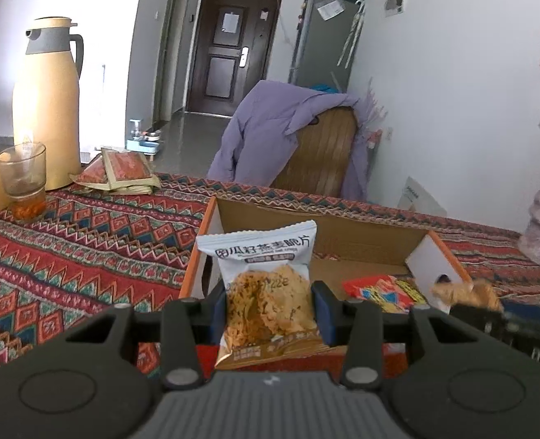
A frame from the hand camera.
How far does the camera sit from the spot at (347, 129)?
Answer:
111cm or so.
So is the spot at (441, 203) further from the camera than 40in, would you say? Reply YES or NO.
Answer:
YES
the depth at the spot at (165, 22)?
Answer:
The camera is 279cm from the spot at (165, 22).
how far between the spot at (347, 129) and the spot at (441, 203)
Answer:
56cm
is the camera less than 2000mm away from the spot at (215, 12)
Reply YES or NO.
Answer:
NO
